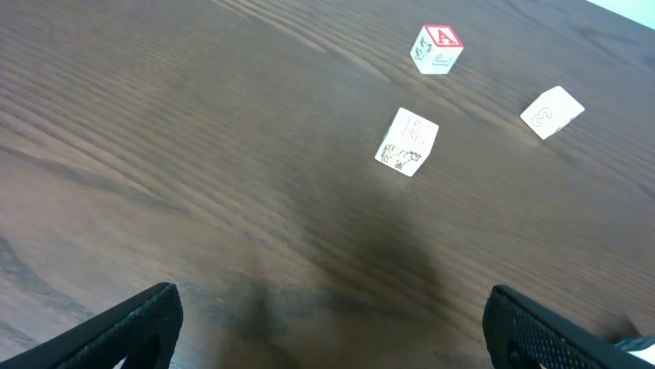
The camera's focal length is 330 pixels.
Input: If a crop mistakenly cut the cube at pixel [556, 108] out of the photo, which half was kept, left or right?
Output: left
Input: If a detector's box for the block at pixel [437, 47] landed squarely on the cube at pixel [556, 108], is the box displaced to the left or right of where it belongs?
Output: right
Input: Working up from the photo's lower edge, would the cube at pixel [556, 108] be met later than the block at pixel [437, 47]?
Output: no
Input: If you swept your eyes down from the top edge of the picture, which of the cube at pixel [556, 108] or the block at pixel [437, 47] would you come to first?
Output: the block
